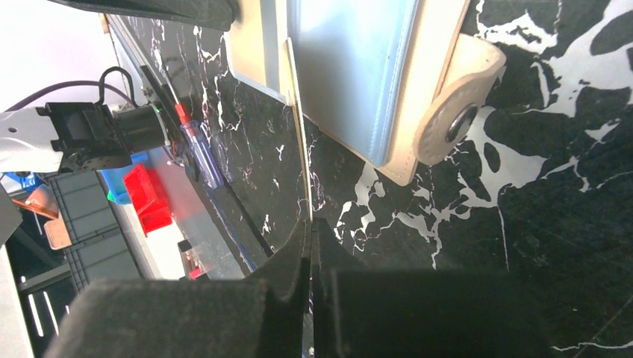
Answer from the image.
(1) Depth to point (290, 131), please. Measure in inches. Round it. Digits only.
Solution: 8
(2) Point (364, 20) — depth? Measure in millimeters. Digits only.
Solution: 120
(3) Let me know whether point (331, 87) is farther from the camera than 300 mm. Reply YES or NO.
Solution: NO.
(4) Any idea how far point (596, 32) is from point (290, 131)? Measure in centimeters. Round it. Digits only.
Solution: 15
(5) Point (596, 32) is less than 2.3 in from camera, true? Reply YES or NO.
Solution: NO.
